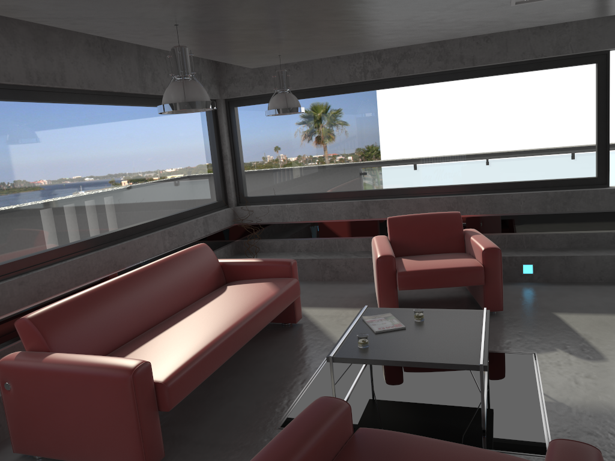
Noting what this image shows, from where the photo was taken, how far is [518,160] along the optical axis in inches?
250

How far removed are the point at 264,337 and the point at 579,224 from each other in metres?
3.81

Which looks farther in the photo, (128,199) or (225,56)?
(128,199)

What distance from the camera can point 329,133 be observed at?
7042 millimetres

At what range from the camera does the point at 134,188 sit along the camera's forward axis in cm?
572

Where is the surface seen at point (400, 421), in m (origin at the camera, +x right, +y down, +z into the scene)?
(0.59, 1.22, 3.40)

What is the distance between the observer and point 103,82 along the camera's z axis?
16.7 feet

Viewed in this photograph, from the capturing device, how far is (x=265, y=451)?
6.61 ft

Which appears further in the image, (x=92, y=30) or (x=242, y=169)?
(x=242, y=169)

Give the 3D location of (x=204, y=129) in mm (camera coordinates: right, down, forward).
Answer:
(-1377, -1345, 7119)

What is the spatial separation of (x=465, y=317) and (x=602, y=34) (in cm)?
379

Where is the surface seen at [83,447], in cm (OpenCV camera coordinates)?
(-132, 128, 313)

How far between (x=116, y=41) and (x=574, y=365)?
5006 mm

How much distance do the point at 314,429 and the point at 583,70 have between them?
5.51 metres

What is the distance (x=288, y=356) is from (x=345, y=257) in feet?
7.76

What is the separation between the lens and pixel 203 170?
7.06 metres

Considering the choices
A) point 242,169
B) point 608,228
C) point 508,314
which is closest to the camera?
point 508,314

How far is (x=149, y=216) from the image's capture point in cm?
596

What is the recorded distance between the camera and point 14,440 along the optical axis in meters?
3.33

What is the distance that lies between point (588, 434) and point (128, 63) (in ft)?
16.7

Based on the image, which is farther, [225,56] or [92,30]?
[225,56]

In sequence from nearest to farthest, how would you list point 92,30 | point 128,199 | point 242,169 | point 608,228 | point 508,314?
point 92,30 < point 508,314 < point 128,199 < point 608,228 < point 242,169

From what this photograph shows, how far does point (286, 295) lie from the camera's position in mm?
4815
